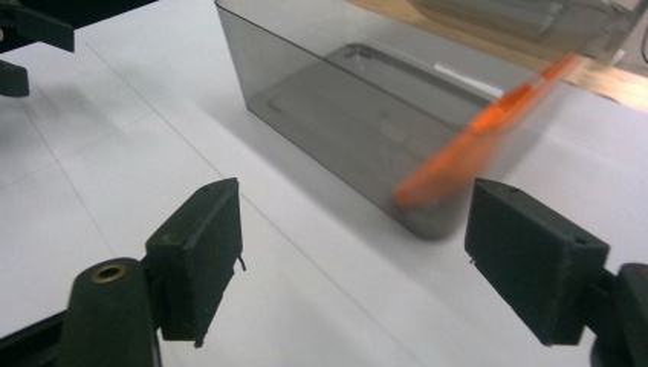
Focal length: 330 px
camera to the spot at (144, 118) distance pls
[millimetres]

Somewhere near 320 mm.

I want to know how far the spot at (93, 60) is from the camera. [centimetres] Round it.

Somewhere near 39 cm.

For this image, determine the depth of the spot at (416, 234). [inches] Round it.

Somewhere near 9 in.

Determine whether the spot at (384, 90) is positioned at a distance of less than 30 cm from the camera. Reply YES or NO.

YES

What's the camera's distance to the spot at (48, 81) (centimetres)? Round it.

Maybe 37 cm.

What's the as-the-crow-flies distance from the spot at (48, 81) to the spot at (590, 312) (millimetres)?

roughly 489 mm

